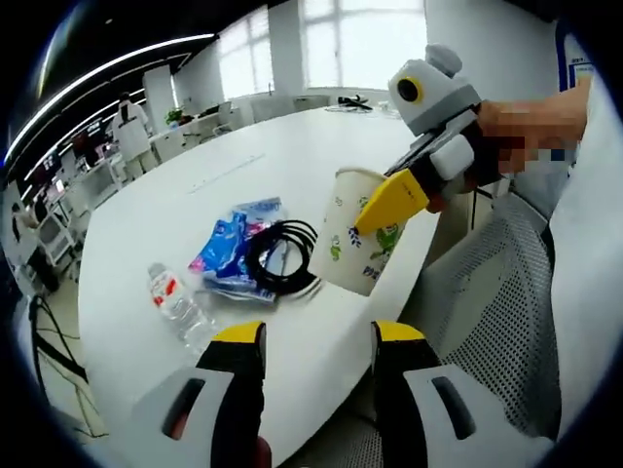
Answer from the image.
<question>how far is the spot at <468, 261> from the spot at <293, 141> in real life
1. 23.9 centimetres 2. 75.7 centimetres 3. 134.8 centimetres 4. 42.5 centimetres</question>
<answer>2</answer>
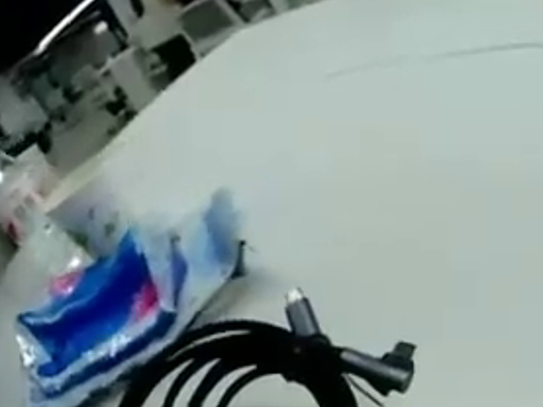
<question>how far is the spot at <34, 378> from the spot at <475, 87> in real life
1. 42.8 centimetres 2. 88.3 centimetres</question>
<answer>1</answer>
